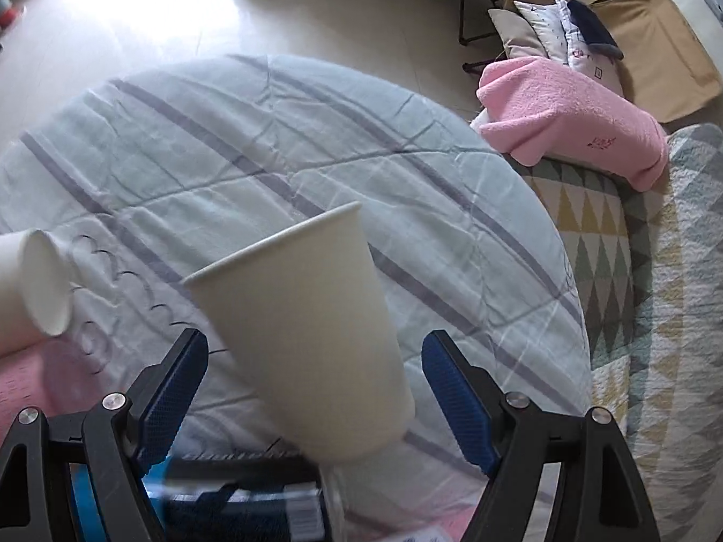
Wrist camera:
Suppose the white paper cup @ <297, 306> stays put and the pink cup @ <50, 376> is blown toward it. Would the pink cup @ <50, 376> drift to the right in the photo? Format: JSON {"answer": "yes"}
If the camera wanted to lean toward the pink towel @ <544, 107>, which way would it lean, left or right? Format: JSON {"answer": "right"}
